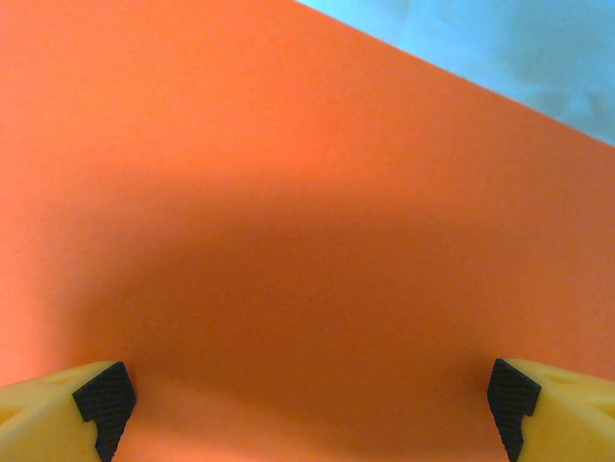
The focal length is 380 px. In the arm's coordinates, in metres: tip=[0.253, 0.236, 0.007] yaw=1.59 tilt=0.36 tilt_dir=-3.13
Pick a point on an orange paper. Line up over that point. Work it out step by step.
Orange paper: pixel (288, 193)
Spot straight below the gripper: (310, 378)
Gap right in the image ≈ -0.005 m
Gap up in the image ≈ 0.045 m
Image right, in the arm's axes = (cos(yaw), sin(yaw)) = (cos(1.59), sin(1.59)) = (-0.019, 1.000)
Image up, in the arm's axes = (-sin(yaw), cos(yaw)) = (-1.000, -0.019)
Move = gap right · image right + gap up · image up = -0.005 · (-0.019, 1.000) + 0.045 · (-1.000, -0.019) = (-0.045, -0.006) m
Goal = tip + move = (0.253, 0.236) + (-0.045, -0.006) = (0.208, 0.230) m
Distance to move = √((-0.045)² + (-0.006)²) = 0.045 m
Already lined up (within 0.02 m)? 0.045 ≥ 0.02, so no
